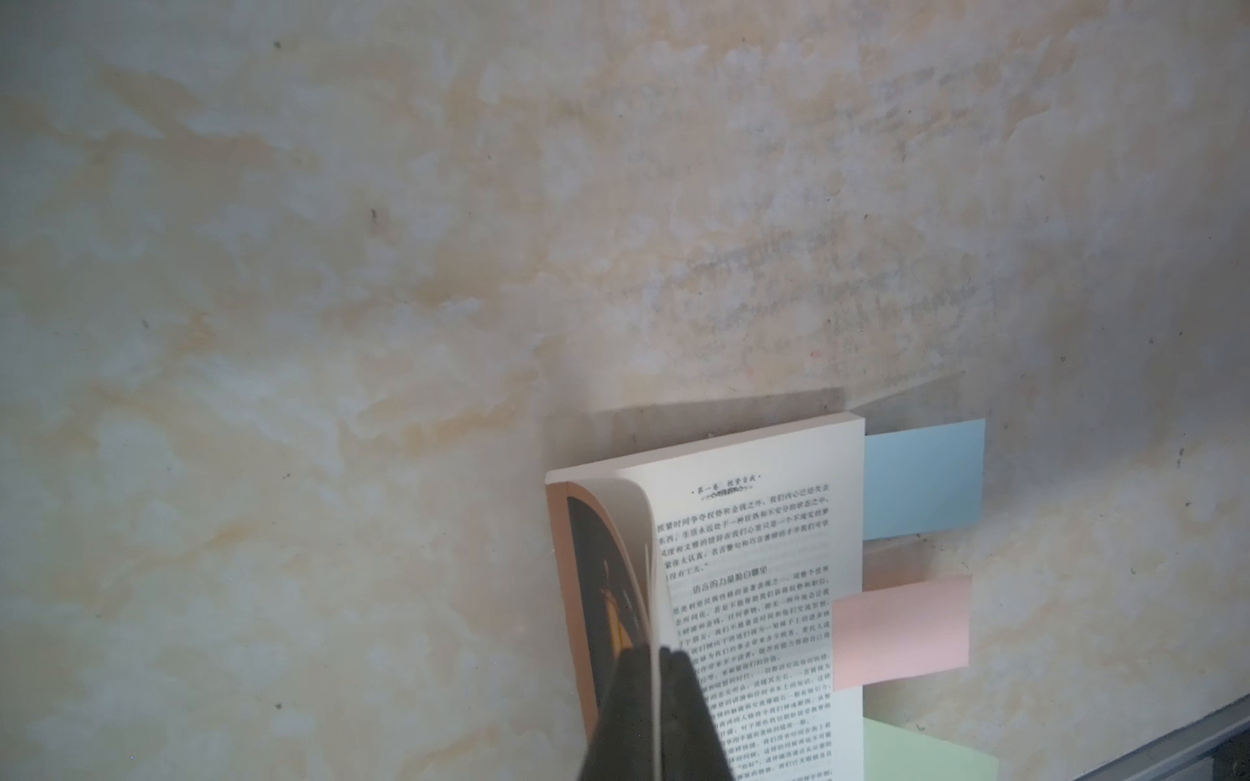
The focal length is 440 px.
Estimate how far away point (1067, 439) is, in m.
0.24
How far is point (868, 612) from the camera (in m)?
0.23
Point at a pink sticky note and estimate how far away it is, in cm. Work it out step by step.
Pixel: (900, 630)
Edge pixels: (833, 643), (969, 620)
Apparent span = √((969 - 833)² + (643 - 620)²) = 138 px
True span ≈ 7.6 cm
Depth = focal length · true span / apparent span = 440 · 7.6 / 138 = 24.2 cm
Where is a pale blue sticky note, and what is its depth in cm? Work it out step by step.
Pixel: (922, 465)
Edge pixels: (918, 429), (931, 531)
Apparent span = √((931 - 918)² + (531 - 429)²) = 103 px
True span ≈ 5.4 cm
Depth = focal length · true span / apparent span = 440 · 5.4 / 103 = 23.1 cm
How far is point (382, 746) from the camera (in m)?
0.20
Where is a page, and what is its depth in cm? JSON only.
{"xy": [757, 508], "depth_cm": 20.1}
